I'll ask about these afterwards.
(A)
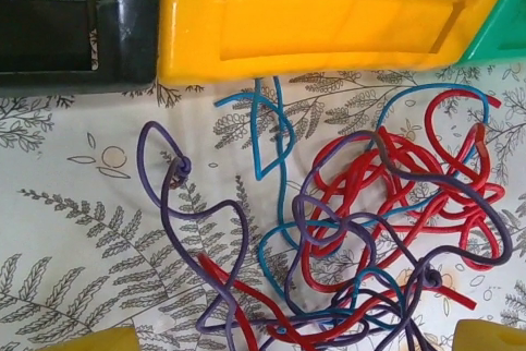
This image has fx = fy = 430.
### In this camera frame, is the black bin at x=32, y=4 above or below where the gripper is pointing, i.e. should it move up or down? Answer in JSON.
{"estimate": "up"}

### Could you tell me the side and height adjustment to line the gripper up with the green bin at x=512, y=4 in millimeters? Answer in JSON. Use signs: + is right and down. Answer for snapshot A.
{"right_mm": 82, "down_mm": -66}

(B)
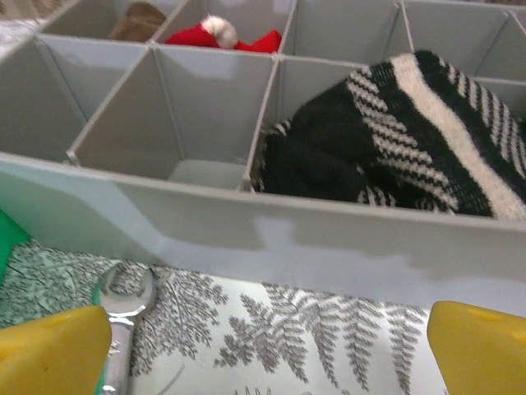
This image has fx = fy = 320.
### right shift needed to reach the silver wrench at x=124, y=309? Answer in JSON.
{"estimate": false}

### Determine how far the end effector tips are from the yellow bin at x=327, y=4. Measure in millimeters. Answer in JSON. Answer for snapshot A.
{"estimate_mm": 95}

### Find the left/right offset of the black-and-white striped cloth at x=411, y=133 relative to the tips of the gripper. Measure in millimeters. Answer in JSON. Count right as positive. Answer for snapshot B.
{"right_mm": 49}

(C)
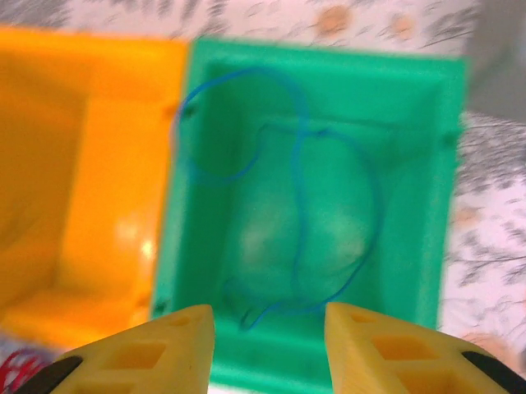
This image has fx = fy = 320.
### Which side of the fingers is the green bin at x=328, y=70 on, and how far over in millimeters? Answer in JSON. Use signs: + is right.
{"right_mm": 27}

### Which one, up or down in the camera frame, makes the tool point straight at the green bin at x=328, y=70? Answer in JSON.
{"estimate": "up"}

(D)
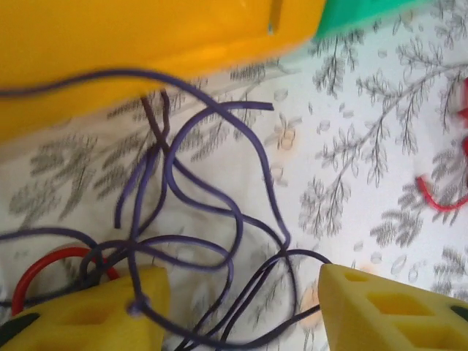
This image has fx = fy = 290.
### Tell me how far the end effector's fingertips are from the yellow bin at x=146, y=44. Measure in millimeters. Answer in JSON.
{"estimate_mm": 74}

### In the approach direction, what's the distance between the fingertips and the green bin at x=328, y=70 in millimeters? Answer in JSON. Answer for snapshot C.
{"estimate_mm": 80}

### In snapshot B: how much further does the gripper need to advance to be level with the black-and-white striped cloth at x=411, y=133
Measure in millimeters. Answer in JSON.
{"estimate_mm": 38}

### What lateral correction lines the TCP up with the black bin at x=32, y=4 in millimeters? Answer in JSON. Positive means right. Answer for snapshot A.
{"right_mm": -56}

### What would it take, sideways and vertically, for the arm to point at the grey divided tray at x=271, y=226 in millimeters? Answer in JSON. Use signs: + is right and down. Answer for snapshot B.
{"right_mm": 1, "down_mm": -17}

